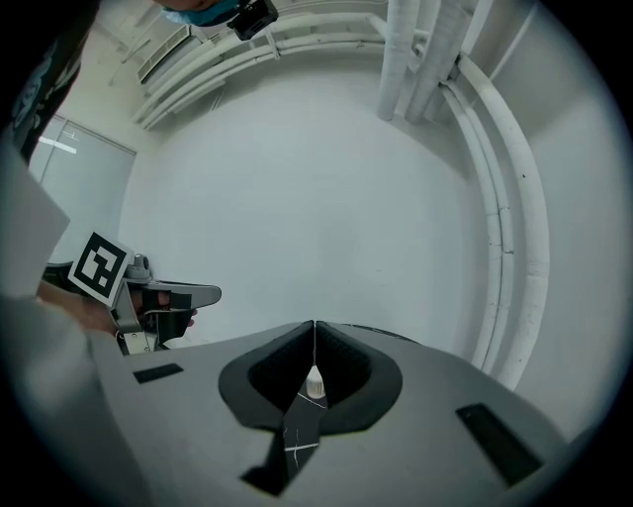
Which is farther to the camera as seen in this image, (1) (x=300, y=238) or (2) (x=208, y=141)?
(2) (x=208, y=141)

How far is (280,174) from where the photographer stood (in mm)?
818

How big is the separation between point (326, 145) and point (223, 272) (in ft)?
3.378

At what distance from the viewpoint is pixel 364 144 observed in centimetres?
73.8

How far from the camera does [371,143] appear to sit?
2.399 ft

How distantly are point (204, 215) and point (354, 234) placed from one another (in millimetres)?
1044

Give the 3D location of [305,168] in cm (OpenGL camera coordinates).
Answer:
(-6.9, 49.2, -79.3)

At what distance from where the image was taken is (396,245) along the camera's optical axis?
704 millimetres

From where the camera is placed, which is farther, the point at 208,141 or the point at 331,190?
the point at 208,141

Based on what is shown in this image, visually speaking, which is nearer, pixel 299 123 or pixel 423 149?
pixel 423 149

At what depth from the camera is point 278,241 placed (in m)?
0.808

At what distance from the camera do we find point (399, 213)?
703 millimetres

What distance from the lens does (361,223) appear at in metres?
0.736

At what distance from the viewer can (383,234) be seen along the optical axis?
71.6 centimetres

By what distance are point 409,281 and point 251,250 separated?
0.892 metres

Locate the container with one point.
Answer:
[315, 383]

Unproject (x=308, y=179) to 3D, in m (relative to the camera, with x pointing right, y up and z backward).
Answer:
(-0.051, 0.418, -0.788)

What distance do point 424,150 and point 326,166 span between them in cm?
61.9
